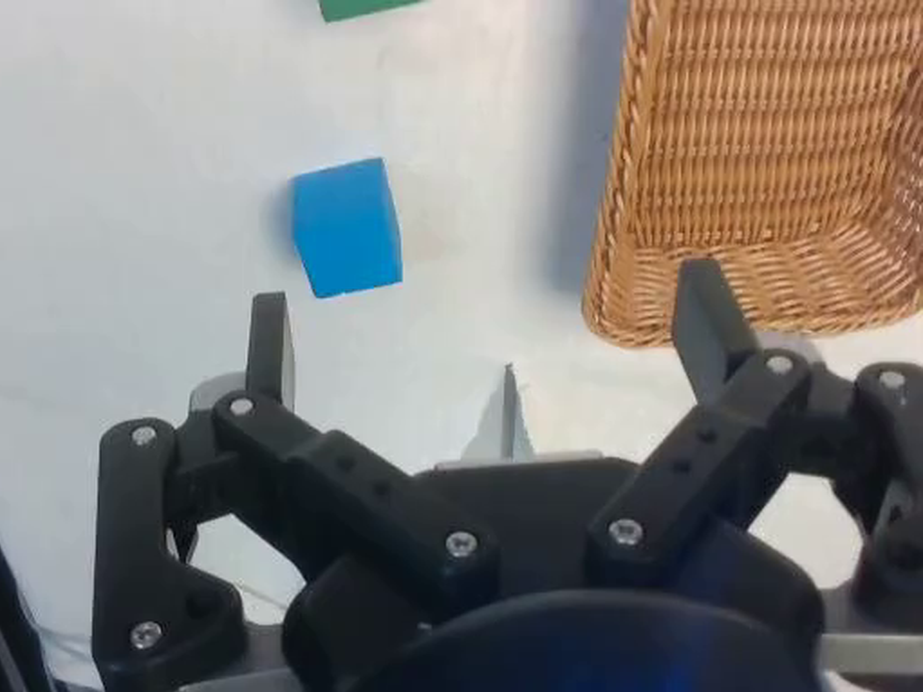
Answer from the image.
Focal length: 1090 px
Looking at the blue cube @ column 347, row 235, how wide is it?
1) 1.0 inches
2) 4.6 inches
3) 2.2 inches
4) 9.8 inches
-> 3
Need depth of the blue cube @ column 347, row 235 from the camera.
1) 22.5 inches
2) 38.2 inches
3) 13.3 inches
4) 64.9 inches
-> 1
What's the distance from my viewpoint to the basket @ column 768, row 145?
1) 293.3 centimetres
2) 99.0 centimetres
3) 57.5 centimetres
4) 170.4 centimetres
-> 3
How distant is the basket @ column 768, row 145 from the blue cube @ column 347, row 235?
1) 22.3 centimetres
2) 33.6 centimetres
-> 1
